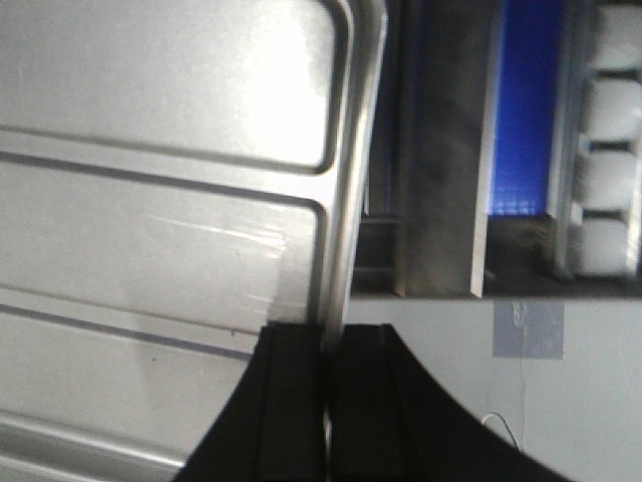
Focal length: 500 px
Relative to the spot at x=297, y=328, how far back does the spot at x=11, y=417 sit? Answer in a sentence.
Measured from the camera, the spot at x=11, y=417 sits behind the spot at x=297, y=328 by 3.1 cm.
In this picture, how far from the camera is the spot at x=111, y=228? Answer in a sentence.
In this image, the depth of the spot at x=111, y=228 is roughly 12.9 cm.
what is distance between the spot at x=297, y=328 and the spot at x=226, y=274
Answer in a sentence.
Taking depth into account, the spot at x=297, y=328 and the spot at x=226, y=274 are 2.7 cm apart.
How far is the spot at x=11, y=417 to the spot at x=63, y=185? Answer in a sentence.
The segment joining the spot at x=11, y=417 and the spot at x=63, y=185 has a length of 7.3 cm.
Which object, the spot at x=426, y=152 or the spot at x=63, y=185, has more distance to the camera? Answer in a sentence.
Comparing how far the spot at x=426, y=152 and the spot at x=63, y=185 are from the camera, the farther is the spot at x=426, y=152.
Estimate how far from the lens the spot at x=356, y=211 is. Answer in a sentence.
In camera coordinates, the spot at x=356, y=211 has a depth of 12.4 cm.
What's the camera's distance to the spot at x=226, y=274? Answer in a sentence.
The estimated depth of the spot at x=226, y=274 from the camera is 13.0 cm.
